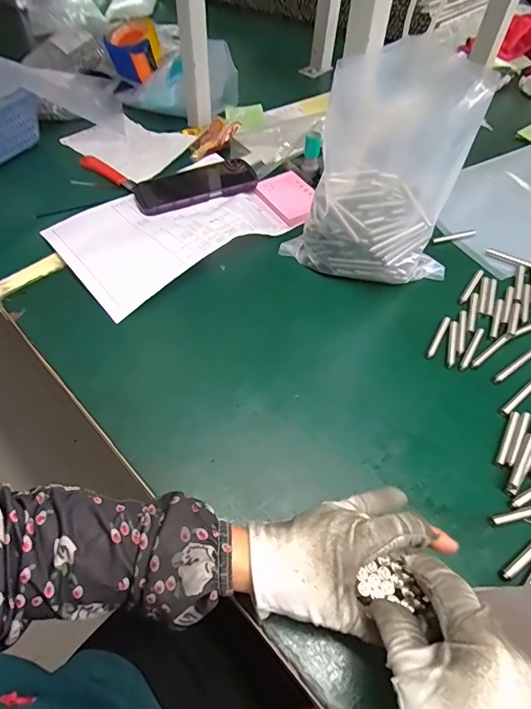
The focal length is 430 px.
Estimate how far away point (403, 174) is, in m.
0.380
